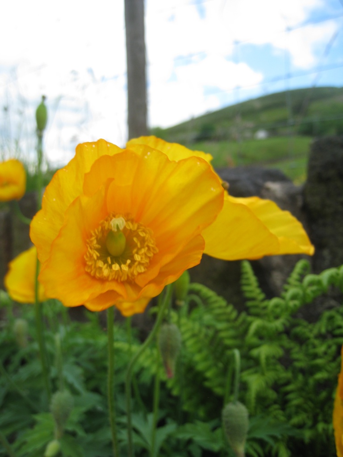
Measured across, the flower center at pixel column 119, row 249 comes to 0.027 metres.
Between the green stem at pixel column 41, row 335 and the flower center at pixel column 119, row 249, the one that lies farther from the camera is the green stem.
Going straight from the flower center at pixel column 119, row 249 to the yellow poppy flower at pixel column 122, row 225 covers 0.009 metres.
Edge to edge, the yellow poppy flower at pixel column 122, row 225 spans 0.070 metres.
